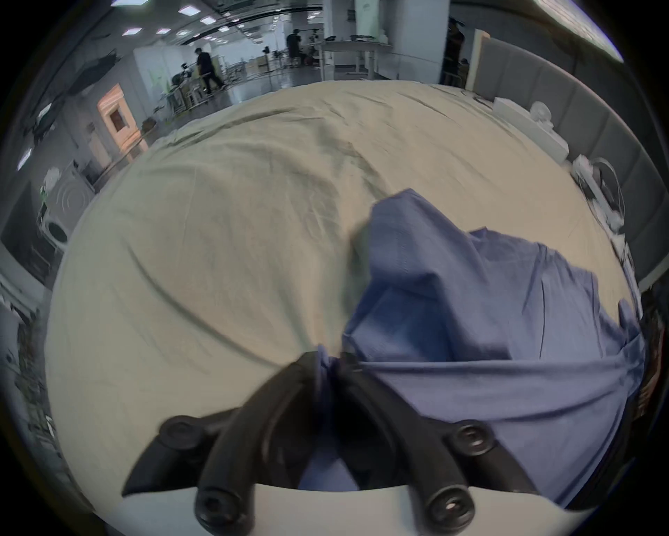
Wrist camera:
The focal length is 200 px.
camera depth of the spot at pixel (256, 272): 13.6 cm
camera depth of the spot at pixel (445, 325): 10.6 cm
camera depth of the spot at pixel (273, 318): 12.0 cm
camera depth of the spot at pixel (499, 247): 13.4 cm
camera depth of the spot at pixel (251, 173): 19.7 cm
